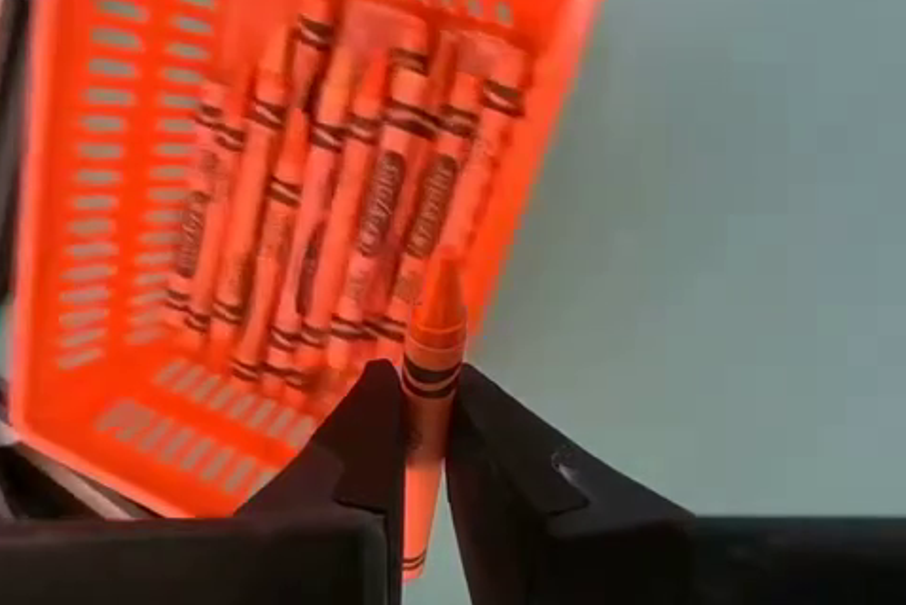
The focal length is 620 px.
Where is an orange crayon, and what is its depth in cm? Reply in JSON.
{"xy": [283, 186], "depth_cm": 17.7}
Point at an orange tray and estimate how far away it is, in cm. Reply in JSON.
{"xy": [127, 412], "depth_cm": 17.8}
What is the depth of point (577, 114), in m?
0.152
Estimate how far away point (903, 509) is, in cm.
14.3
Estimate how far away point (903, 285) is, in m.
0.133
